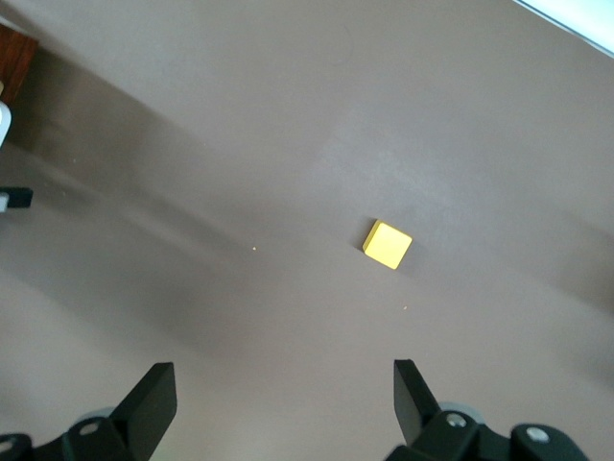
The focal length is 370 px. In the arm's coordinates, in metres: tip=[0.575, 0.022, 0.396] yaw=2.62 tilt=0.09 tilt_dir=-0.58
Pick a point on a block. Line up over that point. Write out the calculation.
Block: at (387, 244)
Where the gripper would land: (324, 242)
Offset right in the image ≈ 0.088 m
Offset up in the image ≈ 0.003 m
Image right, in the arm's axes = (cos(yaw), sin(yaw)) = (cos(2.62), sin(2.62)) = (-0.867, 0.498)
Image up, in the arm's axes = (-sin(yaw), cos(yaw)) = (-0.498, -0.867)
Move = offset right × image right + offset up × image up = 0.088 × (-0.867, 0.498) + 0.003 × (-0.498, -0.867) = (-0.078, 0.041) m
New position = tip + move = (0.575, 0.022) + (-0.078, 0.041) = (0.497, 0.063) m
Distance to move = √((-0.078)² + 0.041²) = 0.088 m
Lined up before moving (within 0.02 m)? 0.088 ≥ 0.02, so no
